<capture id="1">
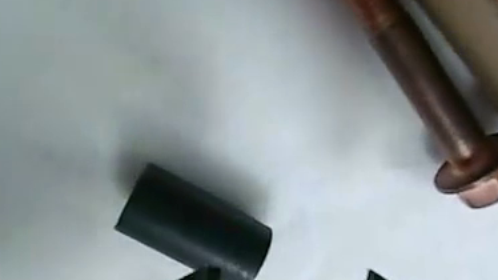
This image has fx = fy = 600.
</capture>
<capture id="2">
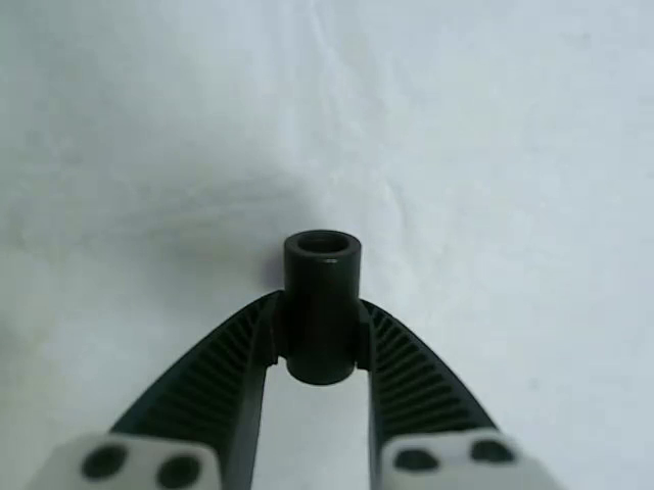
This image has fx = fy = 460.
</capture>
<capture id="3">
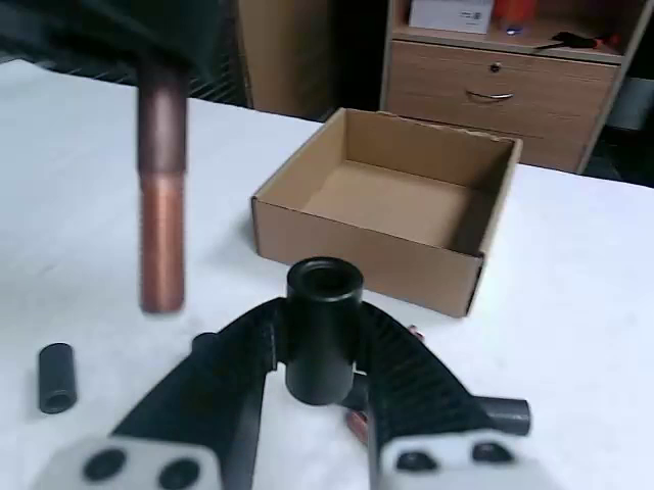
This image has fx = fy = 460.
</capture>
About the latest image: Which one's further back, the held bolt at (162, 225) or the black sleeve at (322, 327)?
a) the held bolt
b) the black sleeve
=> b
